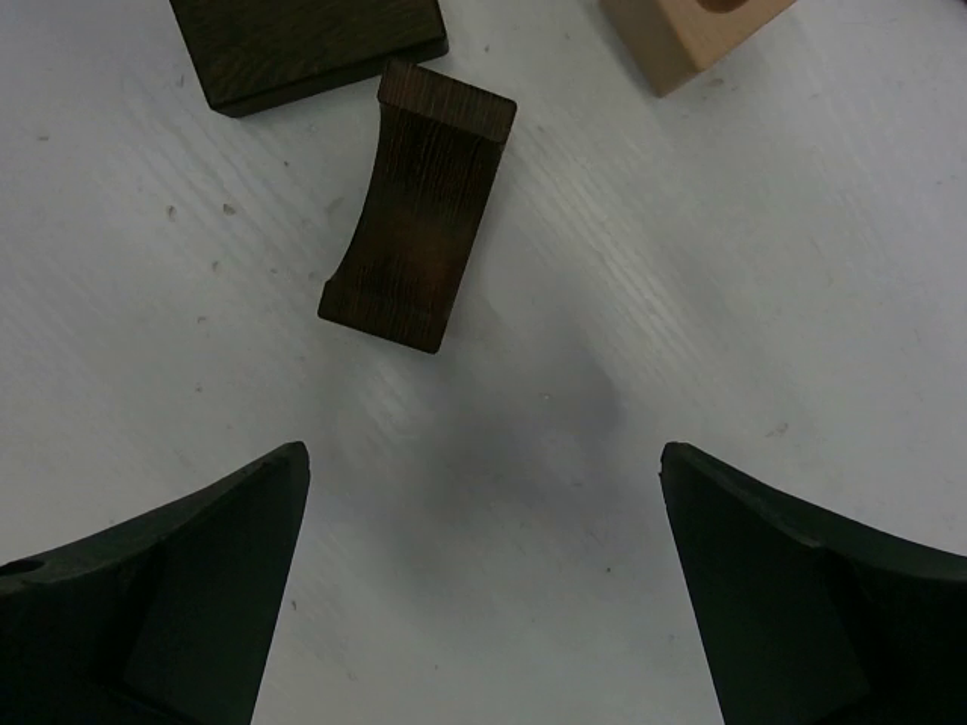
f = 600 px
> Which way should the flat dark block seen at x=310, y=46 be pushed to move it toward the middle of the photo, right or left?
right
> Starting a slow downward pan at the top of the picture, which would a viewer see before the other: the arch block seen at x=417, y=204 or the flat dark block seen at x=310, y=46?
the flat dark block
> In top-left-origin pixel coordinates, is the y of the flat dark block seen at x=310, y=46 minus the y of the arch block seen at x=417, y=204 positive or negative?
negative
